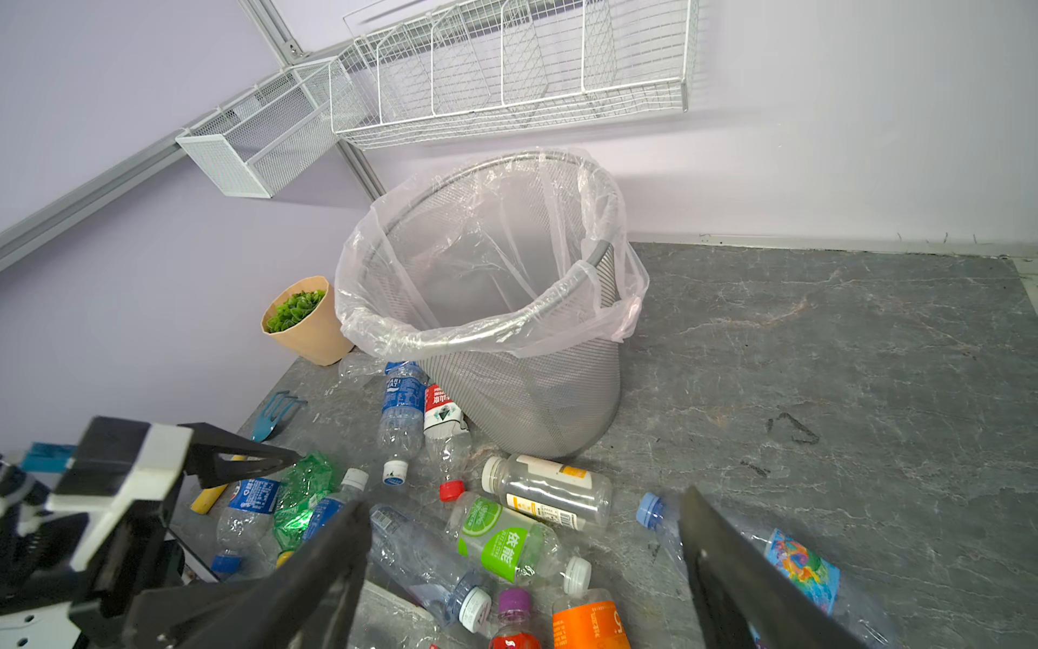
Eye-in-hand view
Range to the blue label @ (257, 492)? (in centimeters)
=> Close to 53 cm.
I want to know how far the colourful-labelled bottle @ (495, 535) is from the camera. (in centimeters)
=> I'd say 39 cm.
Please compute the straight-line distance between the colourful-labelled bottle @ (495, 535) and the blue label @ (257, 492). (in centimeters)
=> It's about 39 cm.
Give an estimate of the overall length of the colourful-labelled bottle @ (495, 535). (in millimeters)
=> Roughly 161 mm.
